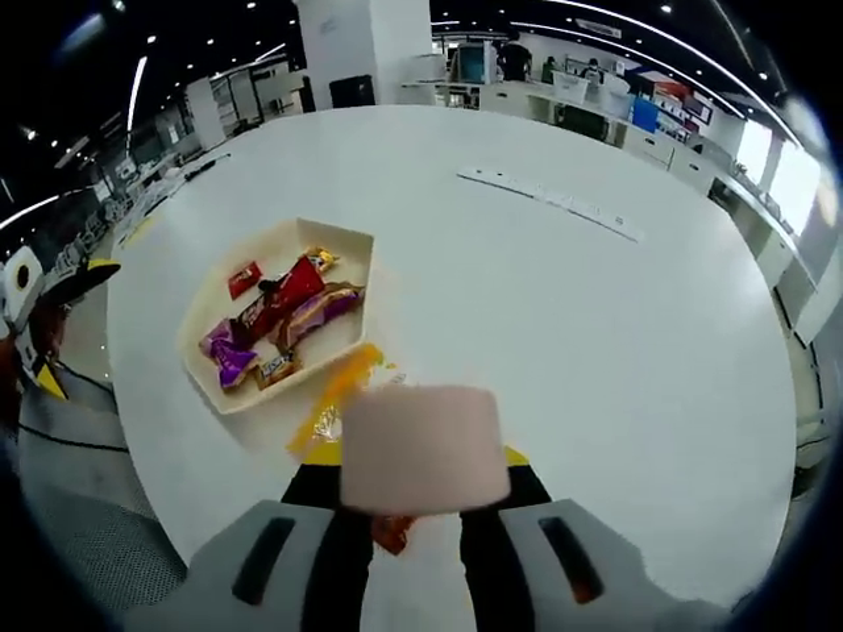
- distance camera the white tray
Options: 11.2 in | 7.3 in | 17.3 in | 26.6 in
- 11.2 in
